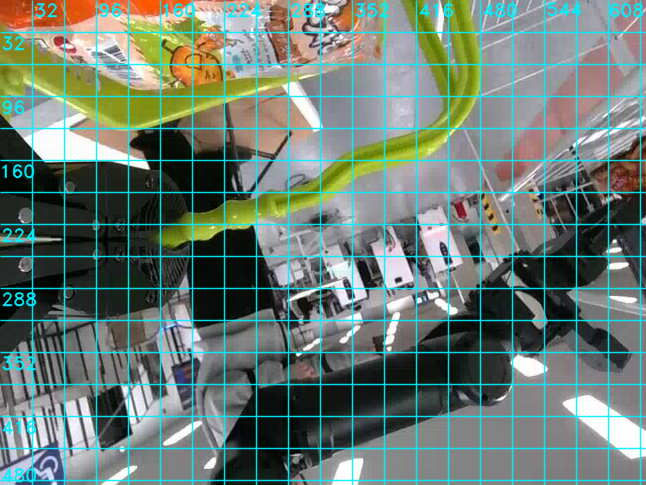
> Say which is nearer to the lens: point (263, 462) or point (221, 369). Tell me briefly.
It looks like point (263, 462) is nearer.
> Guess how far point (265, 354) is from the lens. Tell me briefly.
It's 1521 millimetres away.
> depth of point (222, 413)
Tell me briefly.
Estimated at 1357 millimetres.
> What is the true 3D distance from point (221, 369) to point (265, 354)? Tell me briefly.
Around 172 millimetres, point to point.
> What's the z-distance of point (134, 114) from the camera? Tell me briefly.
Estimated at 325 millimetres.
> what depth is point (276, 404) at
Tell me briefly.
It's about 394 millimetres away.
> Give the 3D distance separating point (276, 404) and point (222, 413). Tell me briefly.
That's roughly 1098 millimetres.
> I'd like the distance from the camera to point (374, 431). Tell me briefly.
Point (374, 431) sits about 391 millimetres away.
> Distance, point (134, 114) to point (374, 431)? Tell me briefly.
Roughly 366 millimetres in a straight line.
